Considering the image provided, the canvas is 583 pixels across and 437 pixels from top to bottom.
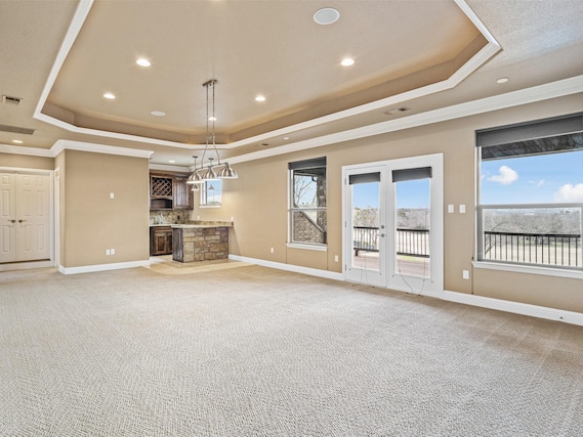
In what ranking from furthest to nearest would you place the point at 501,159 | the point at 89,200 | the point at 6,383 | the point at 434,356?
the point at 89,200
the point at 501,159
the point at 434,356
the point at 6,383

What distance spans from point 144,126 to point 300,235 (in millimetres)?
3845

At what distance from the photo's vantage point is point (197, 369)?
260cm

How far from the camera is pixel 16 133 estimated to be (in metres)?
5.80

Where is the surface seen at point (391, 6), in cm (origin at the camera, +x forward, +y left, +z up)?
(283, -84, 177)

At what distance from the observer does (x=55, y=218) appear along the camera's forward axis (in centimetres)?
737

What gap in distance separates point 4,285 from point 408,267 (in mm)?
6600

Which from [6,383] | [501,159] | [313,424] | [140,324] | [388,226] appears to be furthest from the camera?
[388,226]

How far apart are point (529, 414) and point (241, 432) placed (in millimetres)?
1755

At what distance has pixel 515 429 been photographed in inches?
77.1

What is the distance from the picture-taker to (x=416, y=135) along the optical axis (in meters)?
5.08

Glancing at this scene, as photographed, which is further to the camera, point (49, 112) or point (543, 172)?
point (49, 112)

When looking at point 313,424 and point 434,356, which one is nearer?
point 313,424

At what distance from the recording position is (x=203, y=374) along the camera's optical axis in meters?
2.54

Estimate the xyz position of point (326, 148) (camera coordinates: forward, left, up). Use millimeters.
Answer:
(6373, -656, 1323)

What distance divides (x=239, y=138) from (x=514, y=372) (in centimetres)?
605

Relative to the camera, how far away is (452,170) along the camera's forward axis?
4.71 metres

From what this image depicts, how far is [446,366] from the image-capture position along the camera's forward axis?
271 cm

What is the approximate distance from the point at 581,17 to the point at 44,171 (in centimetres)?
908

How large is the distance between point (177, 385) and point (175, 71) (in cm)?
342

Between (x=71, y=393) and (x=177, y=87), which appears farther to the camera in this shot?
(x=177, y=87)

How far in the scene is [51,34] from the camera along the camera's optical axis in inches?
108

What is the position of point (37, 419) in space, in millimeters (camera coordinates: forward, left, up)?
(1953, 1521, -1202)
